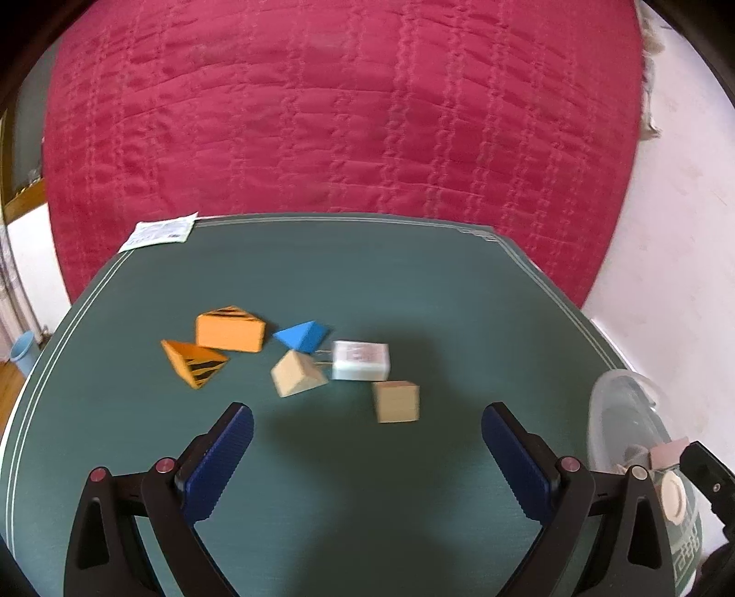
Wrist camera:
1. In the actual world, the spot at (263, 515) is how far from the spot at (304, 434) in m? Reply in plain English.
Straight-line distance, the spot at (263, 515) to the spot at (304, 434): 0.068 metres.
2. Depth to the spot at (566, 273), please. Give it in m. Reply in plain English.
From the viewpoint of this photo, the spot at (566, 273) is 0.705 metres away.
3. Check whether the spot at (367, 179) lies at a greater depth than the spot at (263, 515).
yes
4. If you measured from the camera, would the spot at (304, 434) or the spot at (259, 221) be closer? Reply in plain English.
In the depth comparison of the spot at (304, 434) and the spot at (259, 221), the closer one is the spot at (304, 434).
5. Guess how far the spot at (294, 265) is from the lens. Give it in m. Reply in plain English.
The spot at (294, 265) lies at roughly 0.361 metres from the camera.
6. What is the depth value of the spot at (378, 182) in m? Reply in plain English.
In camera coordinates, the spot at (378, 182) has a depth of 0.515 metres.
